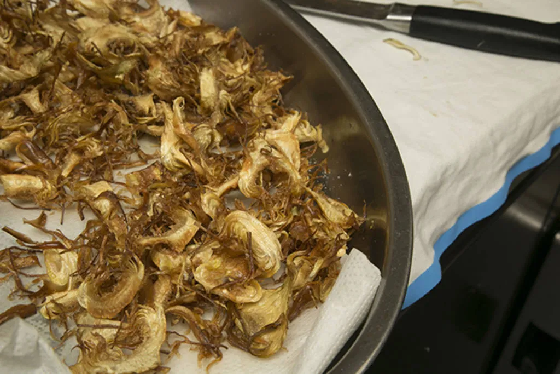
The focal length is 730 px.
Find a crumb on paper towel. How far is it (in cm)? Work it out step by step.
Pixel: (403, 47)
Edge pixels: (386, 39), (421, 57)
Size in the image = √((421 − 386)² + (57 − 39)²) = 39 px
Real size ≈ 2.5 cm
Distance = focal length × real size ÷ size in the image = 730 × 2.5 ÷ 39 = 46.8 cm
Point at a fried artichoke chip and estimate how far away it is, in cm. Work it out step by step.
Pixel: (266, 321)
Edge pixels: (253, 354), (286, 278)
Size in the image = √((286 − 253)² + (354 − 278)²) = 83 px
Real size ≈ 3.6 cm
Distance = focal length × real size ÷ size in the image = 730 × 3.6 ÷ 83 = 31.7 cm
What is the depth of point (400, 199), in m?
0.33
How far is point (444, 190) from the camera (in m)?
0.39
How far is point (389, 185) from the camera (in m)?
0.34
